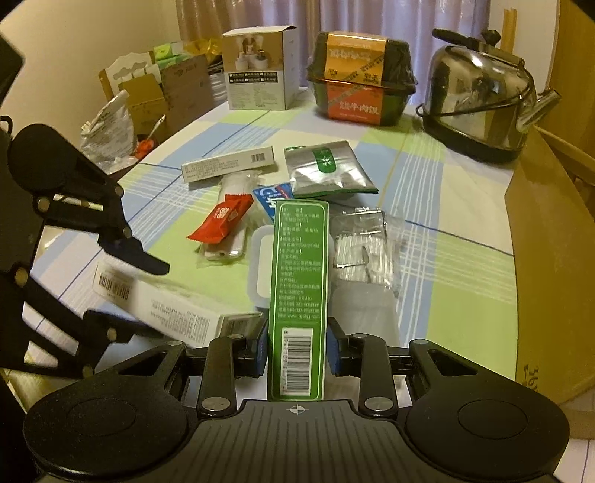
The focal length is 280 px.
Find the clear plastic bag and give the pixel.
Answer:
(366, 246)

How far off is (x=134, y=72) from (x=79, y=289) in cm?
116.9

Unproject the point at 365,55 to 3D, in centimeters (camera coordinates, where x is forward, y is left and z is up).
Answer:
(36.5, -11.5, 33.9)

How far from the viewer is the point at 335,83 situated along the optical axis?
0.416 meters

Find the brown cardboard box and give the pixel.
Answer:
[547, 237]

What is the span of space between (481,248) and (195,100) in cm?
136.9

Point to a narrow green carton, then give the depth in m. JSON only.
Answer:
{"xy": [299, 293], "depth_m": 0.124}

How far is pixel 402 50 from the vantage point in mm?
352

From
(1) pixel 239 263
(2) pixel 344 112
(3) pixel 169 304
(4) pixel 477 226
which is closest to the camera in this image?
(3) pixel 169 304

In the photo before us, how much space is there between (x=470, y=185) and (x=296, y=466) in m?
0.431

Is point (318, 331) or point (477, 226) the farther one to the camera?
point (477, 226)

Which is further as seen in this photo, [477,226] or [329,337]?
[477,226]

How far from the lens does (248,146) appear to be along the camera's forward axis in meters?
0.430

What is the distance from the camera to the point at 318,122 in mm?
487

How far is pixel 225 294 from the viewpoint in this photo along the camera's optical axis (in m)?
0.243

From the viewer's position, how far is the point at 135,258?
0.160m

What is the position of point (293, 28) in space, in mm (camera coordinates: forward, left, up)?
(443, 9, 487)

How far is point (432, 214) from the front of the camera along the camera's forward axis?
30.8 centimetres

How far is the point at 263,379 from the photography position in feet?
0.626

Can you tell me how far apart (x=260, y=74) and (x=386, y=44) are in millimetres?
261
